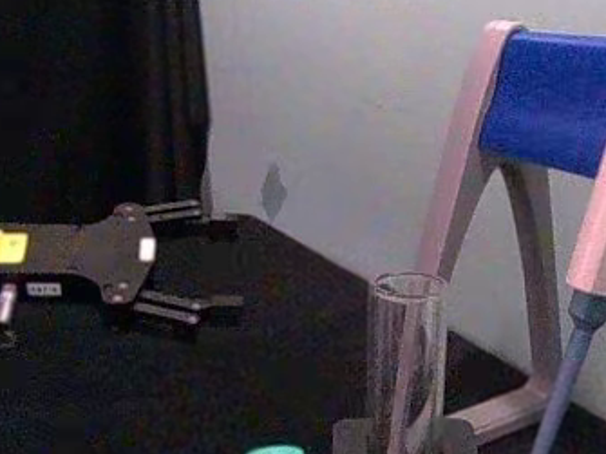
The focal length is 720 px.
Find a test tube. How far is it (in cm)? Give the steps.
Pixel: (404, 315)
Opposite edges: (371, 429), (440, 429)
Span in pixels = 440 − 371 = 69 px
Actual span ≈ 1.4 cm
Distance from the camera = focal length × actual span ÷ span in pixels = 720 × 1.4 ÷ 69 = 14.6 cm
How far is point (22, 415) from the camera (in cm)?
49.4
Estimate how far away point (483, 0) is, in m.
0.552
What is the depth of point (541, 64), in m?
0.371
